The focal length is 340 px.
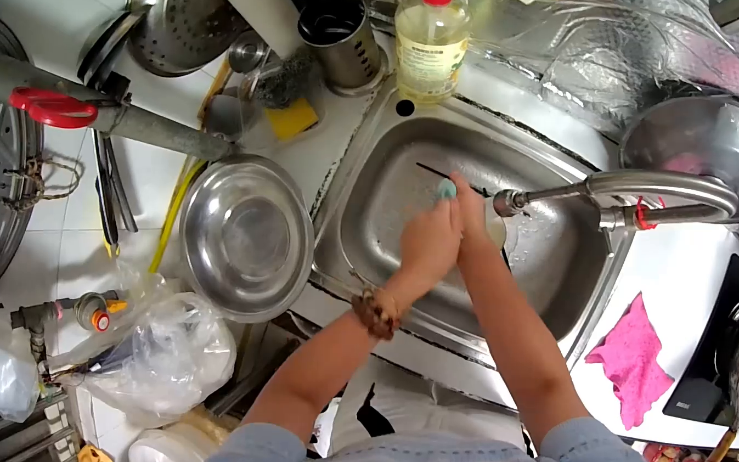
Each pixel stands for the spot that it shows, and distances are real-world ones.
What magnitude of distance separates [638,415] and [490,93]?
0.746 metres

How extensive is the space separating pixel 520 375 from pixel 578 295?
346mm

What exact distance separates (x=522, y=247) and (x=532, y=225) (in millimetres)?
54

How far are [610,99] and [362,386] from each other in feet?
2.250

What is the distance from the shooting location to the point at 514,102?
0.517m

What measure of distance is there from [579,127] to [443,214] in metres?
0.330

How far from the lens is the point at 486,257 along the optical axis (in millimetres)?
403

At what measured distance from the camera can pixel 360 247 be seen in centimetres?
66.0

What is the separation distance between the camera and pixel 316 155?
0.575 meters

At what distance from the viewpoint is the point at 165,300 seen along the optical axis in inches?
20.06

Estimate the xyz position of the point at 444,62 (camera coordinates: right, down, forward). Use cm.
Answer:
(9.9, -23.6, 41.8)

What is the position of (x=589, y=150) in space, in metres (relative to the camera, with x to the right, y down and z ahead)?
(0.388, -0.144, 0.495)

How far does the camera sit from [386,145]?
66.2cm

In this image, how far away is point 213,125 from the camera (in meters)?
0.585

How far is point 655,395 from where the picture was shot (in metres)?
0.460

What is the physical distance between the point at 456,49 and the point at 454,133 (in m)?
0.286

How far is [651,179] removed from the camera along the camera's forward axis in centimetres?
22.2

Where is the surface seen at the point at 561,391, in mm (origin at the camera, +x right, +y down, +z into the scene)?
(214, 191, 310)
